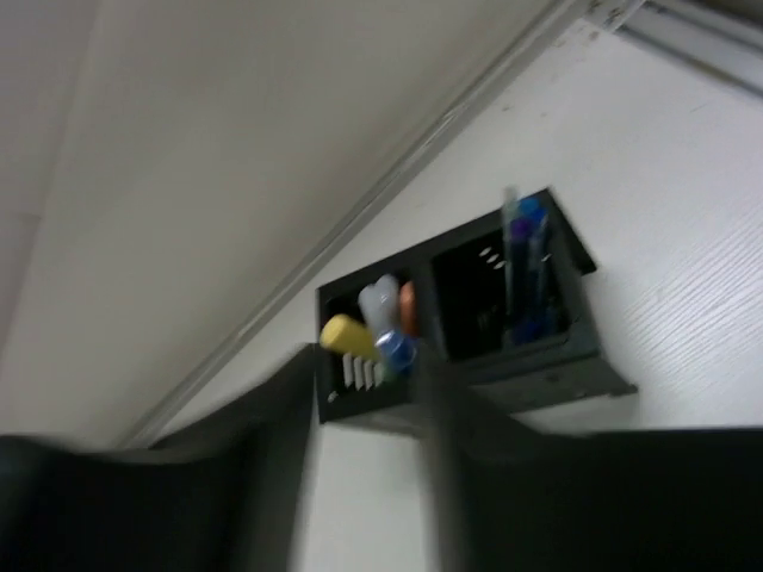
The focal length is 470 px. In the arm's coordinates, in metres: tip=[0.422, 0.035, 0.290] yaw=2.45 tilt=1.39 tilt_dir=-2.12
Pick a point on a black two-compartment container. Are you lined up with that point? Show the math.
Black two-compartment container: pixel (543, 368)
Spot straight below the gripper: (596, 445)
Error right in the image ≈ 0.012 m (as if seen from straight overhead; perspective puts the point's pixel left of the landing spot)
Error up in the image ≈ 0.023 m
Image right, in the arm's axes = (cos(yaw), sin(yaw)) = (cos(2.45), sin(2.45)) = (-0.770, 0.638)
Image up, in the arm's axes = (-sin(yaw), cos(yaw)) = (-0.638, -0.770)
Move = error right × image right + error up × image up = 0.012 × (-0.770, 0.638) + 0.023 × (-0.638, -0.770) = (-0.024, -0.010) m
Goal = tip + move = (0.422, 0.035) + (-0.024, -0.010) = (0.398, 0.025) m
Distance to move = √((-0.024)² + (-0.010)²) = 0.026 m
Lined up (within 0.02 m)? 0.026 ≥ 0.02, so no
